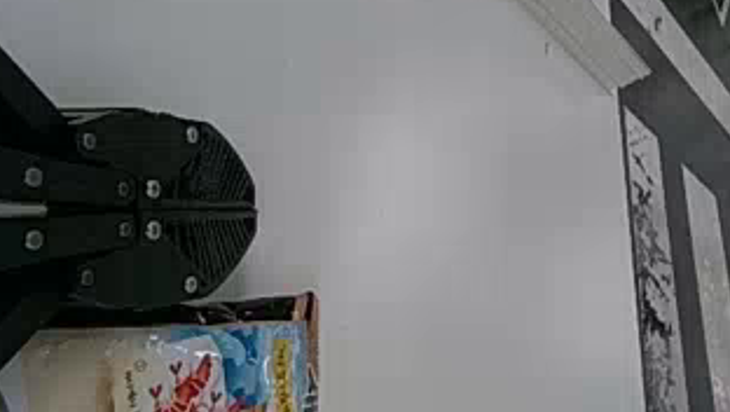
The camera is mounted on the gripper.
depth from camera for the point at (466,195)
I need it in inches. Approx. 13.1 in.
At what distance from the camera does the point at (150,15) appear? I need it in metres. Approx. 0.228 m.
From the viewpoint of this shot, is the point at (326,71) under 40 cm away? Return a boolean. True
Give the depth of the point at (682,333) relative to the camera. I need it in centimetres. Approx. 230.9 cm.
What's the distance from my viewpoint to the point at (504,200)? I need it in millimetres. Approx. 357 mm.
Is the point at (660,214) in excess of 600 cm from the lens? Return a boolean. False
